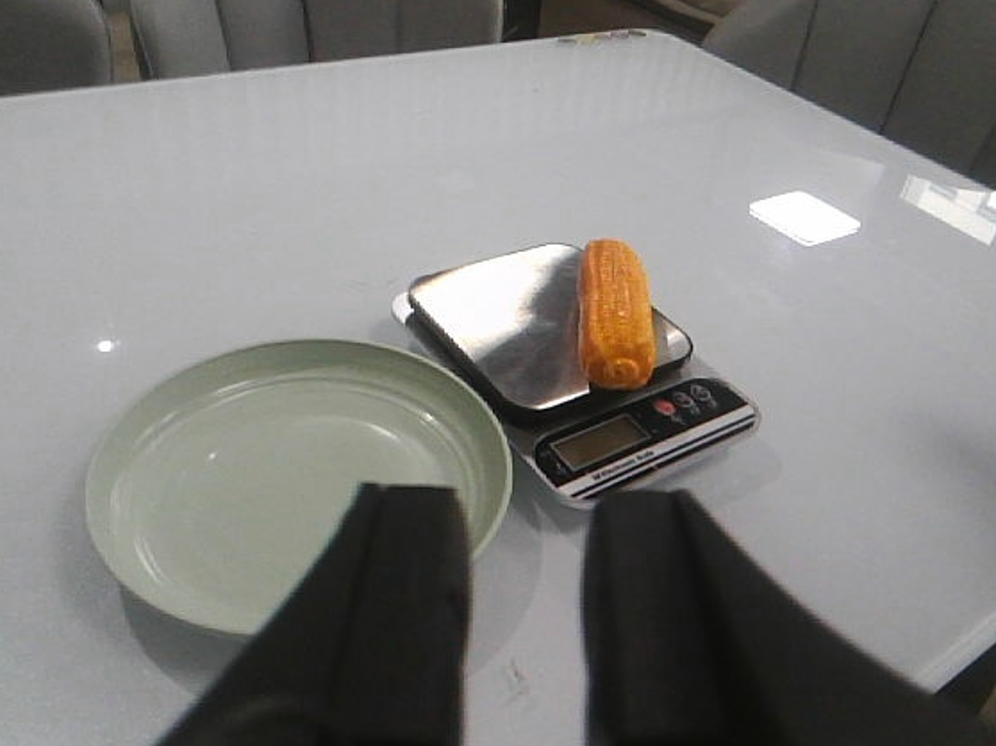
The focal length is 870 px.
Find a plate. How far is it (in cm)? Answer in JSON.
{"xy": [224, 479], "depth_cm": 43.8}
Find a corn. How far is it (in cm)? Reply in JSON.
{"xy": [616, 334], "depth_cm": 46.3}
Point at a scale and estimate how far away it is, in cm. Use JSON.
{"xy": [498, 318], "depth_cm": 52.5}
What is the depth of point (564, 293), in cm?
55.8
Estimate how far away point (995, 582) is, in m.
0.458
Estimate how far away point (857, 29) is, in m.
1.097
